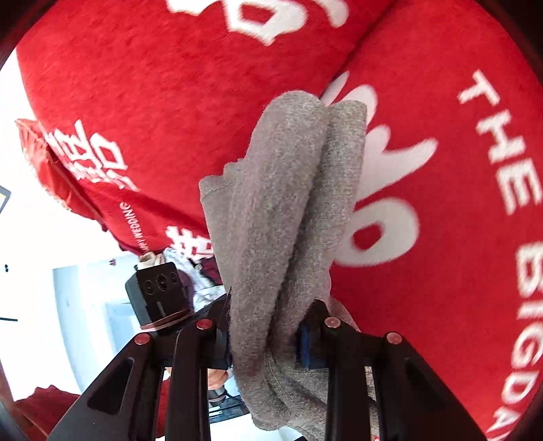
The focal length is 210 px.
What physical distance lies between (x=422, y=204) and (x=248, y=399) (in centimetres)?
17.7

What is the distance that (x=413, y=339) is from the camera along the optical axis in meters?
0.13

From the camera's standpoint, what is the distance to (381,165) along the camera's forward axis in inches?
6.55

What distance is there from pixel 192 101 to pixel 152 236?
0.71 metres

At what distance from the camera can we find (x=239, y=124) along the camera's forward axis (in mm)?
247

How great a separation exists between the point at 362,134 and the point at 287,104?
0.03 meters

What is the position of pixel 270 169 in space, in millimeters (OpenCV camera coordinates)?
(1, -21, 70)

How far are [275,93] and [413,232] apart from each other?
0.20 m

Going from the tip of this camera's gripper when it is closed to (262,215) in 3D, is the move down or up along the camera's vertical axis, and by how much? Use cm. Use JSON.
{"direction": "up", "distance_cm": 4.2}

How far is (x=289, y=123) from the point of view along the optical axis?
0.07 m

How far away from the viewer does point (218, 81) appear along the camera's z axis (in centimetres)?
18.0

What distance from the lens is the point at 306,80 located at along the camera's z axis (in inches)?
7.65

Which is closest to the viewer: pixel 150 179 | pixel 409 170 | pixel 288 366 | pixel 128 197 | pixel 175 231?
pixel 288 366

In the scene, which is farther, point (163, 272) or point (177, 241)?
point (177, 241)

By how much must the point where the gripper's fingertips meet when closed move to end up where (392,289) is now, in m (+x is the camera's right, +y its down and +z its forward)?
(0.112, 0.016, 0.030)

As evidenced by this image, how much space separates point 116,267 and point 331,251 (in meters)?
3.70

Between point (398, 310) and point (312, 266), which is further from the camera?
point (398, 310)

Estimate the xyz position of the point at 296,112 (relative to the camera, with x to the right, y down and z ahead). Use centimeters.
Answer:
(1.0, -4.2, 6.5)

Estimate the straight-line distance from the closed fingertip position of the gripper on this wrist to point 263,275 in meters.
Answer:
0.06

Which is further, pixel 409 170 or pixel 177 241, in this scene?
pixel 177 241

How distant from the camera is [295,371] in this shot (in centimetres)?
9.2

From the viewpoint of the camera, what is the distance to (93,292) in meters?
2.49

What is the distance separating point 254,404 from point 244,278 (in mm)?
77

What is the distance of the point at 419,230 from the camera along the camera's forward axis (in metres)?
0.13

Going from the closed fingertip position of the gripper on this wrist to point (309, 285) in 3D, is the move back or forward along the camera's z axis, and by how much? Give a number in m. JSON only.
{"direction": "back", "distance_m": 0.044}

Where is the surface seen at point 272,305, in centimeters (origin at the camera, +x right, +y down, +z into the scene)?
(0.2, 3.0, 8.2)

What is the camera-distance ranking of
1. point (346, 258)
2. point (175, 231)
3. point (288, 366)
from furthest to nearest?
point (175, 231)
point (346, 258)
point (288, 366)
